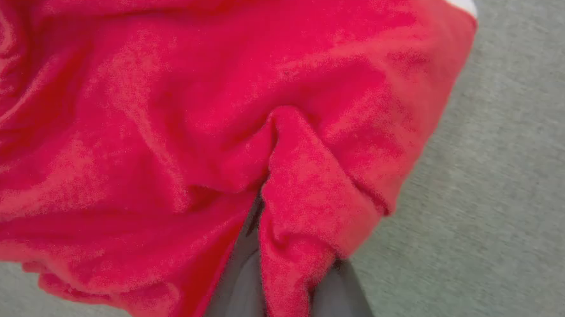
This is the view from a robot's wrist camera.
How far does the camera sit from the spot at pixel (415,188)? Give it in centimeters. Maybe 12.1 cm.
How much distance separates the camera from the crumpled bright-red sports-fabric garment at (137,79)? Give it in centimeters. About 11.5 cm from the camera.
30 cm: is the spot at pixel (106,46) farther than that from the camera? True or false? False.
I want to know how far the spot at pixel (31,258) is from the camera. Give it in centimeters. It's about 11.9 cm away.
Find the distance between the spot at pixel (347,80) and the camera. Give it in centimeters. Close to 9.9 cm.
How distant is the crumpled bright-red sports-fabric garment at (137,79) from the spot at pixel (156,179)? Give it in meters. About 0.038 m, straight-line.
